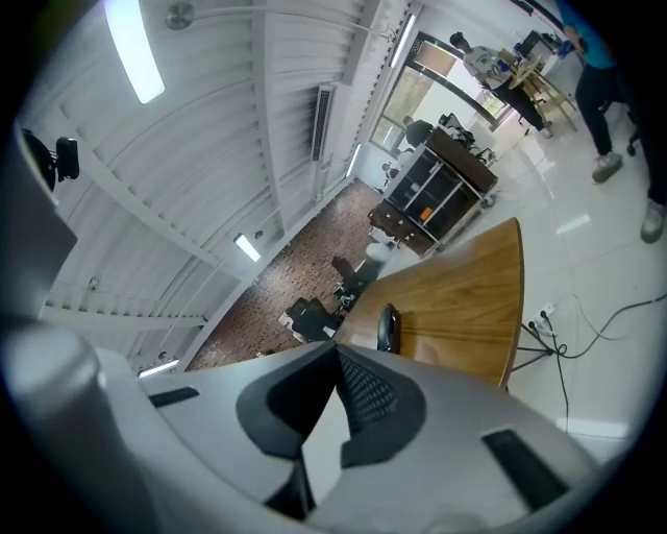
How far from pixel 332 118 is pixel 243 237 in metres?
2.202

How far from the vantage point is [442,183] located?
1520 millimetres

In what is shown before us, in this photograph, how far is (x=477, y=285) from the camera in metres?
0.246

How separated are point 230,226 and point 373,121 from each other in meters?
4.059

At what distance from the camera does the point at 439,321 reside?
287 mm

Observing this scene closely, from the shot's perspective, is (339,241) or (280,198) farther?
(339,241)

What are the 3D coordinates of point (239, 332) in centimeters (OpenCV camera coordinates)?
(-209.0, 144.1, 289.2)

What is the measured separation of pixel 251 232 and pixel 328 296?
211.5 centimetres

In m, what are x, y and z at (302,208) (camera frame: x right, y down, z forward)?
(-0.866, -1.442, 3.801)

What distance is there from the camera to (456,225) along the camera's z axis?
4.582 ft

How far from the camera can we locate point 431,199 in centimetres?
164.3

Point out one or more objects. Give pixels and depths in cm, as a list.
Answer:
- handset [388,326]: 37.9 cm

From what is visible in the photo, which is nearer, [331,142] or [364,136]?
[331,142]

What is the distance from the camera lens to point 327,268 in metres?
3.701

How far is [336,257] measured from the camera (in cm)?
246.7

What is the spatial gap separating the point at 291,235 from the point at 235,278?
1.640m

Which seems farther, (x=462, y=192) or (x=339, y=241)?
(x=339, y=241)

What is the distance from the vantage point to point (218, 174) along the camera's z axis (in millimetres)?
1361
